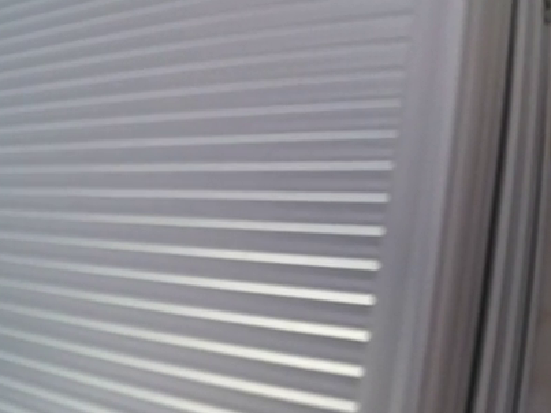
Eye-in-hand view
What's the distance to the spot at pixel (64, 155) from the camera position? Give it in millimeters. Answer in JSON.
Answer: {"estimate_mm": 141}
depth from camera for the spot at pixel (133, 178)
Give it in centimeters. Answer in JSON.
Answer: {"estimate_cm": 12.7}
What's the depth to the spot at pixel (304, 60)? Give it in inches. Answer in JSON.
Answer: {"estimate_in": 4.5}
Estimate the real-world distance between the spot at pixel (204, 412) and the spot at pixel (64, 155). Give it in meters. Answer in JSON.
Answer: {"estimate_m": 0.066}
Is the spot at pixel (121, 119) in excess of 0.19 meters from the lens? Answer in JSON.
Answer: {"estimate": false}
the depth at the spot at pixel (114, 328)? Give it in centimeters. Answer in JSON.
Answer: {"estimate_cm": 11.7}
